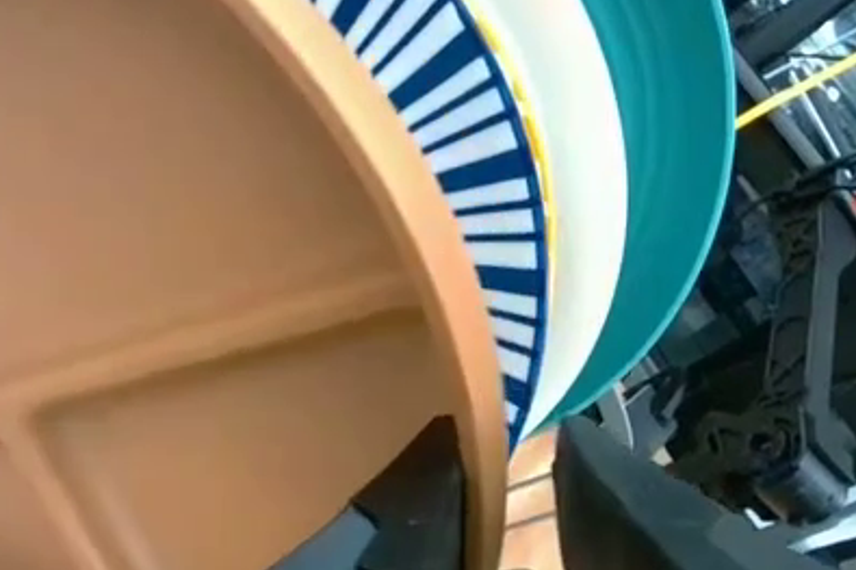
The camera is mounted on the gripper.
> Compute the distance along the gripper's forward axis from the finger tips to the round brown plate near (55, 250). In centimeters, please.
1.4 cm.
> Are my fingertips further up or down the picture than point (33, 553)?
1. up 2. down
1
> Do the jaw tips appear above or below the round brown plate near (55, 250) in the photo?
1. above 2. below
2
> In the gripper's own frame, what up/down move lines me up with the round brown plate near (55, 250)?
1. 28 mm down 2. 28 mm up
2
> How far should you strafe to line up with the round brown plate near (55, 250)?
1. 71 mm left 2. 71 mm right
1
